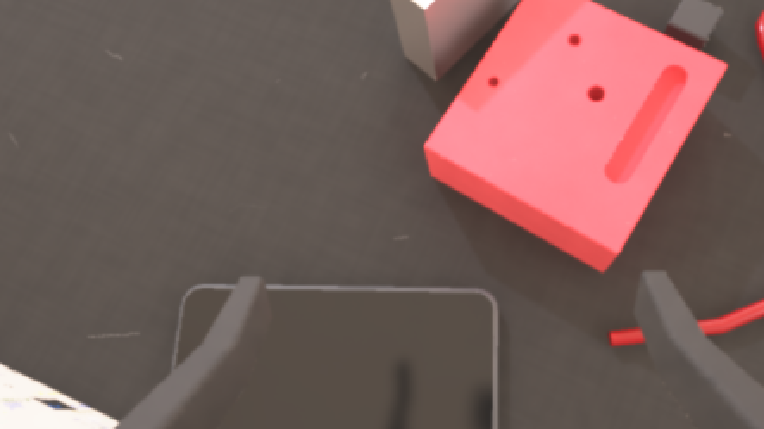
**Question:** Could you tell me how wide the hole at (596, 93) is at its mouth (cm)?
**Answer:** around 0.8 centimeters

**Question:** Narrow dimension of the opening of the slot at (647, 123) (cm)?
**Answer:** around 1.1 centimeters

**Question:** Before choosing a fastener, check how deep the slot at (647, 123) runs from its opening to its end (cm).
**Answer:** around 0.5 centimeters

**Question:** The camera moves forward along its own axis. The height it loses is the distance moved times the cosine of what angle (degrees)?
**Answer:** around 20°

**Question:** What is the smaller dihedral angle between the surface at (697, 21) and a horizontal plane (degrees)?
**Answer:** around 0°

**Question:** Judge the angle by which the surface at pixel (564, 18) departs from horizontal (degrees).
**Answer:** around 0°

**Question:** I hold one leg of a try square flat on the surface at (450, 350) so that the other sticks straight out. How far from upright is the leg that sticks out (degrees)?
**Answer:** around 0°

